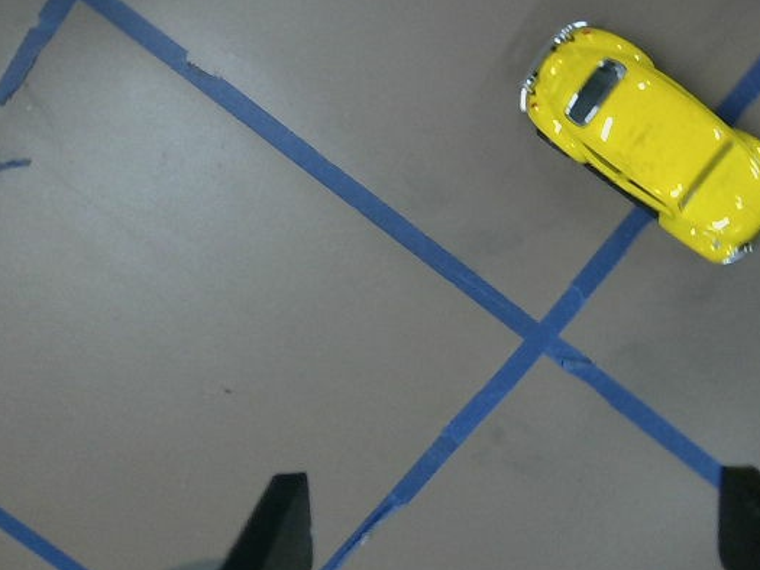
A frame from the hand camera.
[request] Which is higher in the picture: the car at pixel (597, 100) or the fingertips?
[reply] The car at pixel (597, 100).
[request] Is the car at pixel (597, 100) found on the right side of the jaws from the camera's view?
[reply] Yes.
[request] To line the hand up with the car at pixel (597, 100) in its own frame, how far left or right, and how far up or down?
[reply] 38 millimetres right and 99 millimetres up.
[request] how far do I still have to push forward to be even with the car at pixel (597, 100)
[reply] Approx. 97 millimetres.
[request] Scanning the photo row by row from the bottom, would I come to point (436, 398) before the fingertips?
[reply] No.
